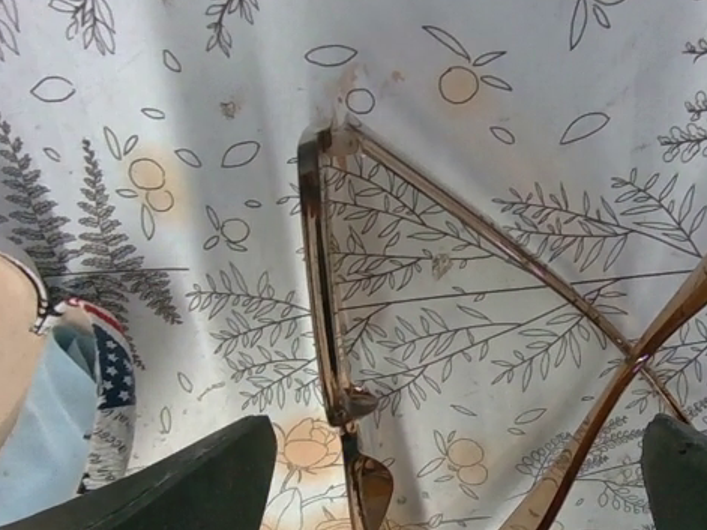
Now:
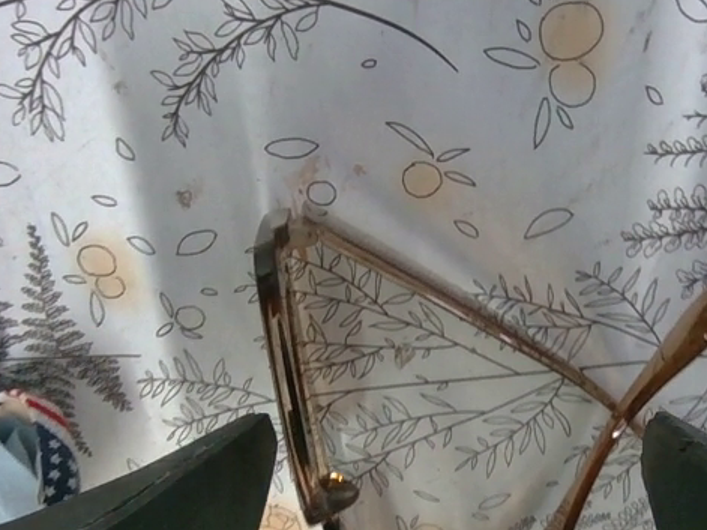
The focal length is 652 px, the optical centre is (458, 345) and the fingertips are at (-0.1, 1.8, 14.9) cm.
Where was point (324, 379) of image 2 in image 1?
[364, 291]
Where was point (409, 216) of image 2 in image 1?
[445, 123]
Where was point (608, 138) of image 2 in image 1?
[646, 37]
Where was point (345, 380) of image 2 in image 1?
[384, 292]
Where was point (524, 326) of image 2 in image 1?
[559, 237]
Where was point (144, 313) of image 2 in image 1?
[192, 226]
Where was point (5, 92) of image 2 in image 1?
[59, 6]
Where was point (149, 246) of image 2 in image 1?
[196, 159]
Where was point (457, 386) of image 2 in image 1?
[494, 297]
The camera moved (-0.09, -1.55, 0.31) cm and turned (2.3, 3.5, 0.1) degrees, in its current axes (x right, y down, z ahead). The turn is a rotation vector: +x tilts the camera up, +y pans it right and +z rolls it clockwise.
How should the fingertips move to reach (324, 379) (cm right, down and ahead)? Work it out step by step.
In image 1: (364, 291)
Lens distortion: small
With the camera's turn undone = (364, 291) rotated by (-2.3, -3.5, -0.1) degrees = (323, 317)
Parallax in y = 317 − 379 = -62 px
Pixels from centre = 317 − 345 = -28 px
Depth = (focal length × move down − pixels from centre × move ahead) / parallax = (652 × (-1.55) − (-28) × 0.31) / (-62) = (-1010.6 − (-8.68)) / (-62) = -1001.92 / (-62) = 16.2 cm
Right of the camera = (x − centre x) × depth / focal length = (324 − 458) × 16.2 / 652 = -3.3 cm
Down from the camera = (y − centre y) × depth / focal length = (379 − 345) × 16.2 / 652 = 0.8 cm
From the fingertips = (right, down, depth) − fingertips = (-3.3, 0.8, 16.2) − (-0.1, 1.8, 14.9) = (-3.2, -1.0, 1.3) cm
Would closing now pinch that exact spot? no
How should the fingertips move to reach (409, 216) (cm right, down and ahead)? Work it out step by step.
In image 1: (445, 123)
Lens distortion: small
With the camera's turn undone = (445, 123) rotated by (-2.3, -3.5, -0.1) degrees = (405, 151)
Parallax in y = 151 − 216 = -65 px
Pixels from centre = 151 − 345 = -194 px
Depth = (focal length × move down − pixels from centre × move ahead) / parallax = (652 × (-1.55) − (-194) × 0.31) / (-65) = (-1010.6 − (-60.14)) / (-65) = -950.46 / (-65) = 14.6 cm
Right of the camera = (x − centre x) × depth / focal length = (409 − 458) × 14.6 / 652 = -1.1 cm
Down from the camera = (y − centre y) × depth / focal length = (216 − 345) × 14.6 / 652 = -2.9 cm
From the fingertips = (right, down, depth) − fingertips = (-1.1, -2.9, 14.6) − (-0.1, 1.8, 14.9) = (-1.0, -4.7, -0.3) cm
Would closing now pinch that exact spot? no
